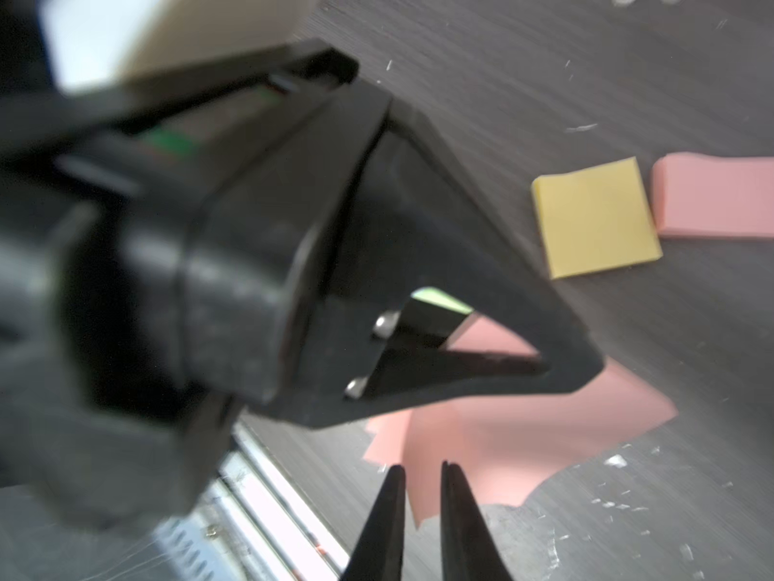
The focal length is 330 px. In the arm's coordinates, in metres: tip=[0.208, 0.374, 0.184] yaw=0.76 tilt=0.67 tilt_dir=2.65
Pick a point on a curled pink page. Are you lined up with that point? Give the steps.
Curled pink page: pixel (513, 438)
Spot straight below the gripper: (482, 401)
Offset right in the image ~ 0.023 m
Offset up in the image ~ 0.006 m (as if seen from straight overhead; perspective puts the point's pixel below the landing spot)
Image right, in the arm's axes = (cos(yaw), sin(yaw)) = (cos(0.76), sin(0.76)) = (0.725, 0.689)
Image up, in the arm's axes = (-sin(yaw), cos(yaw)) = (-0.689, 0.725)
Move = offset right * image right + offset up * image up = 0.023 * (0.725, 0.689) + 0.006 * (-0.689, 0.725) = (0.013, 0.020) m
Target = tip + move = (0.208, 0.374) + (0.013, 0.020) = (0.221, 0.394) m
Length of the move = sqrt(0.013**2 + 0.020**2) = 0.024 m
Lined up (within 0.02 m)? 0.024 >= 0.02, so no
